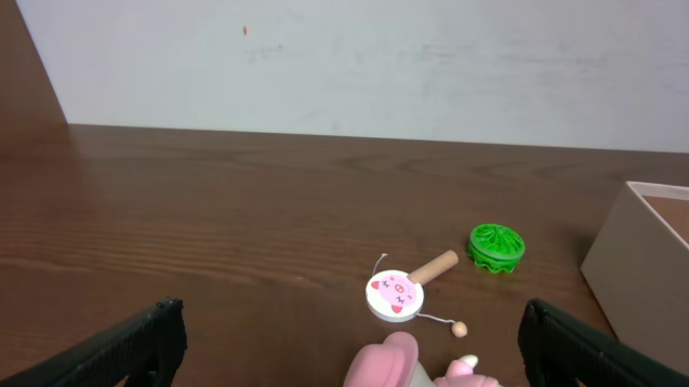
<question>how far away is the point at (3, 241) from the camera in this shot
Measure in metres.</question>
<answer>It's roughly 0.364 m from the lens.</answer>
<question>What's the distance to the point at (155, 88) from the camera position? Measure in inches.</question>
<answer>It's roughly 23.4 in from the lens.</answer>
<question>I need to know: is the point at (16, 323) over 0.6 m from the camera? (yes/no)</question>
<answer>No</answer>
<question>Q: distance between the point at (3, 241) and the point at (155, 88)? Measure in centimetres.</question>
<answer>32.7 cm or so.</answer>
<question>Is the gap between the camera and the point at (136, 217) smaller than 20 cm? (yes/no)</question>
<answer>No</answer>
